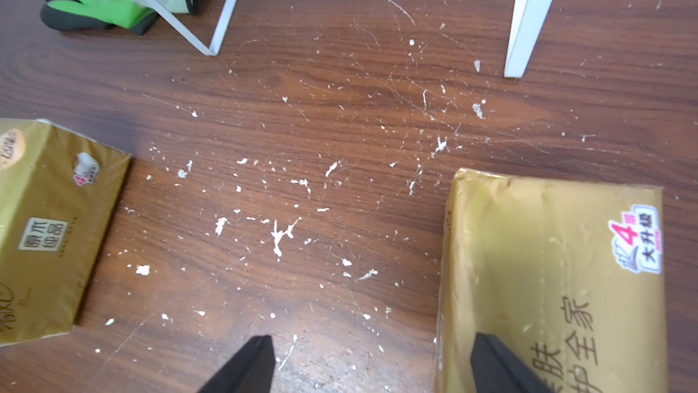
how far is the gold tissue box at x=37, y=178 off the gripper centerline, left or right in mm? Roughly is fine. Answer in JSON. Count left as positive.
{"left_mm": 261}
How far in front of the end effector tip, along its axis, is the gold tissue box at x=37, y=178 in mm? Roughly is fine. Answer in JSON.
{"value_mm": 135}
